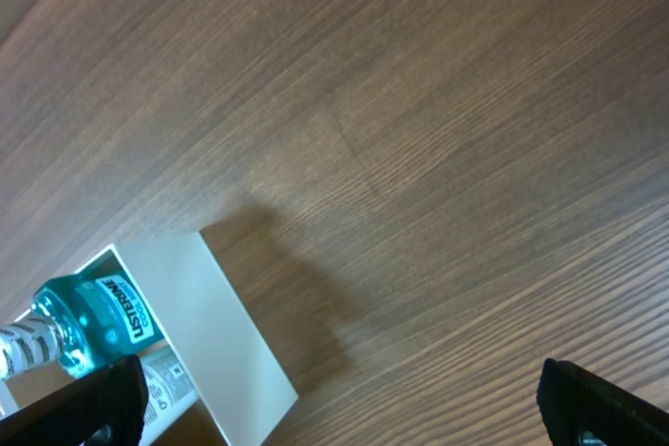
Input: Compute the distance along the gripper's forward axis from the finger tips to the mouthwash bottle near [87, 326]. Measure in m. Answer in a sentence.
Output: Depth-wise, along the approach, the mouthwash bottle near [87, 326] lies in front of the fingers by 0.145 m.
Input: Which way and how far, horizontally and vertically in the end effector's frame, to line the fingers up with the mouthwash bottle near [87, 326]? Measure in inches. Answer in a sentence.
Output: The alignment correction needed for the mouthwash bottle near [87, 326] in the gripper's frame is 7.0 in to the left and 4.0 in down.
